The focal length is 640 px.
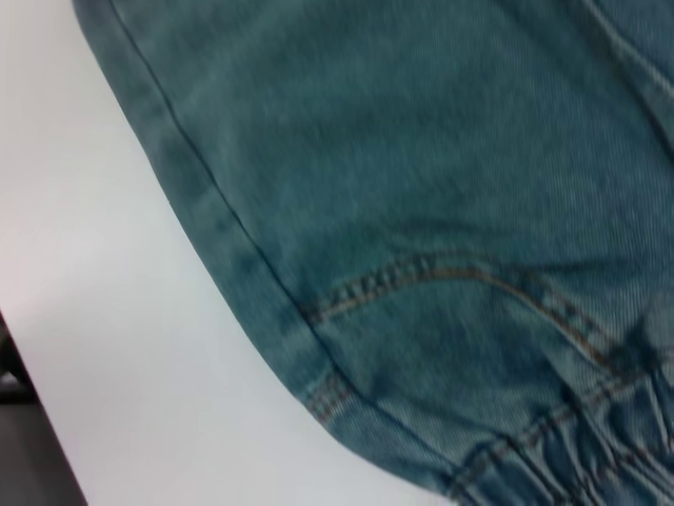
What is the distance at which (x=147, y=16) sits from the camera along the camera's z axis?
0.294 m

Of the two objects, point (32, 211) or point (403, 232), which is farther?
point (32, 211)

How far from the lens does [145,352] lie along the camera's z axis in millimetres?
271

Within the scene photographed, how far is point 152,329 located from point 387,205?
11.4cm

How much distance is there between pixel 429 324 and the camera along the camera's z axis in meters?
0.233

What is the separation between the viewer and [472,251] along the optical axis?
233 mm

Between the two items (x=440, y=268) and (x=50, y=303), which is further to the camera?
(x=50, y=303)

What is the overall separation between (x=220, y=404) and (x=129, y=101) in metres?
0.144

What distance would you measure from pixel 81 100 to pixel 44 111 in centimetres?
2.1

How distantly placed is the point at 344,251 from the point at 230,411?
79mm

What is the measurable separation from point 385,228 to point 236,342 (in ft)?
0.254

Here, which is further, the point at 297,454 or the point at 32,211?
the point at 32,211

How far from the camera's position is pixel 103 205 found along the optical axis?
291mm

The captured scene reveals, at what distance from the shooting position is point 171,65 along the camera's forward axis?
11.30 inches

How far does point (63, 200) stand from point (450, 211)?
0.180 meters

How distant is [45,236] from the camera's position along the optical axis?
297mm

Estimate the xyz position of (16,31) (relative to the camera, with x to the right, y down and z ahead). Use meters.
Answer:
(-0.166, -0.113, 0.326)

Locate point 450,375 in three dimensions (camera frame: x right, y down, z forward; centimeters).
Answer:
(3.8, 4.3, 22.6)

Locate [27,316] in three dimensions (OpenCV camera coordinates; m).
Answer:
(-0.143, 0.028, 0.292)

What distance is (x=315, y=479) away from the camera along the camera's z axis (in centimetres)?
24.1

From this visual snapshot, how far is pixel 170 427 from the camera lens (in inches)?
10.32
